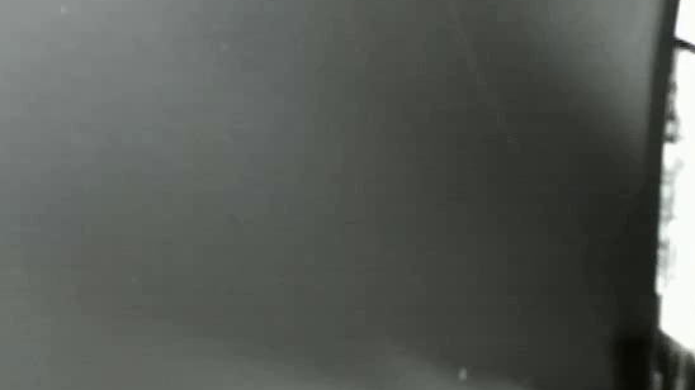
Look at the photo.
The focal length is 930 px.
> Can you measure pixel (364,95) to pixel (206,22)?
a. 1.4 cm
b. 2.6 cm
b.
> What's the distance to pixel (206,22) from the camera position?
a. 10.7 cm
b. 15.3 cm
b.
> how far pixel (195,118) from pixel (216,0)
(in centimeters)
1.9 cm
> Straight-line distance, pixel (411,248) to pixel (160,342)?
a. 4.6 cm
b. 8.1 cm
a.
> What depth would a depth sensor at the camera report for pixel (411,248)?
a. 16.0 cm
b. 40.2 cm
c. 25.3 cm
a.
